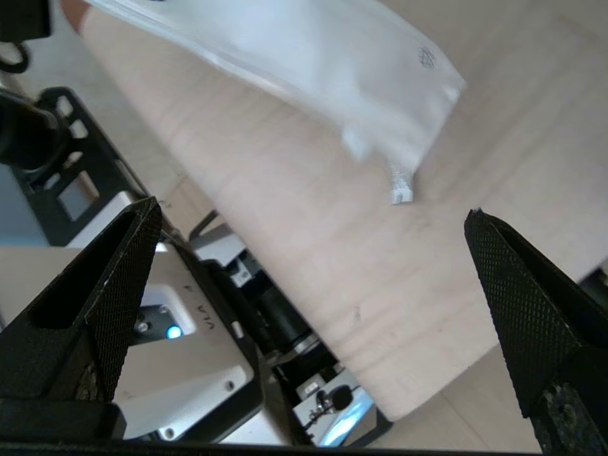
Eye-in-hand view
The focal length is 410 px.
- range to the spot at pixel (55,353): 66 millimetres
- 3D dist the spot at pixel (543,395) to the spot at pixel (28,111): 636 millimetres
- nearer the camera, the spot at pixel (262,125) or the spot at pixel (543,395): the spot at pixel (543,395)
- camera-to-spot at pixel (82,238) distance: 531 millimetres
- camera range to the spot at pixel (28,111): 521 millimetres
